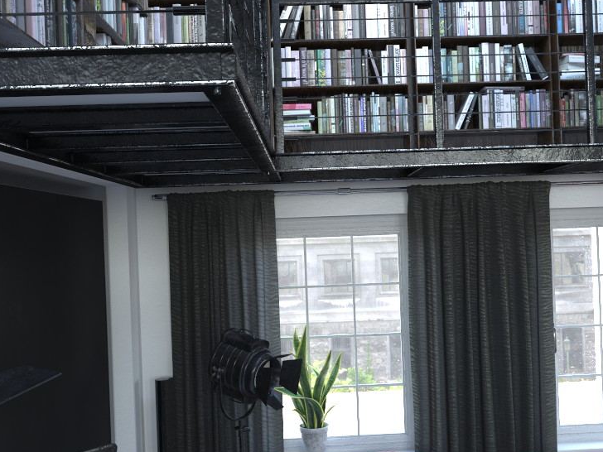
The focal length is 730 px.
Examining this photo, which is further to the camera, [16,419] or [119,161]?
[119,161]

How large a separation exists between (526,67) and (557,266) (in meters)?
1.38

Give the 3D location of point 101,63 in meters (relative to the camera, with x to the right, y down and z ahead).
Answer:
(-0.45, -0.37, 1.68)

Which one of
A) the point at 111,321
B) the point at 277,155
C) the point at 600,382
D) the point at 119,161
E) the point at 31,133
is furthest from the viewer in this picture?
the point at 600,382

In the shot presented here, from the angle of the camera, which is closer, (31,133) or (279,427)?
(31,133)

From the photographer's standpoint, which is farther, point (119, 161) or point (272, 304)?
point (272, 304)

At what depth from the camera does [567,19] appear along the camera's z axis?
4563 millimetres

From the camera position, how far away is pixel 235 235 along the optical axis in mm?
4700

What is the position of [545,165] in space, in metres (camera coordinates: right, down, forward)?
(1.59, -0.40, 4.73)

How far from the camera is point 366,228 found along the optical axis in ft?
16.2

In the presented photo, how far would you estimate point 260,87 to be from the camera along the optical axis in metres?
3.30

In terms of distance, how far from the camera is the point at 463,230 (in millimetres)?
4701

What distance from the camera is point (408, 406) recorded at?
4.92 metres

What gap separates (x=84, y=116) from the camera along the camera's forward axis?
2.29 meters

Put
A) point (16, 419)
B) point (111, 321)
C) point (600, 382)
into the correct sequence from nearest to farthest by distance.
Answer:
point (16, 419), point (111, 321), point (600, 382)

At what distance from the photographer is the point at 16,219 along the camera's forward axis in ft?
10.3

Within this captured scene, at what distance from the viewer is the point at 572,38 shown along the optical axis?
15.1ft

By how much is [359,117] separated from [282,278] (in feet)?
3.95

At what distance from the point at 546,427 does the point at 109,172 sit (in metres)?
3.13

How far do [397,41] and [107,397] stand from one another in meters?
2.80

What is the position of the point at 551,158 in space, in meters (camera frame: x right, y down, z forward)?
(1.34, -0.36, 3.89)

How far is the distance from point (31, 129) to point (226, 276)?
100 inches

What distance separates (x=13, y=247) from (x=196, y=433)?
2103 millimetres
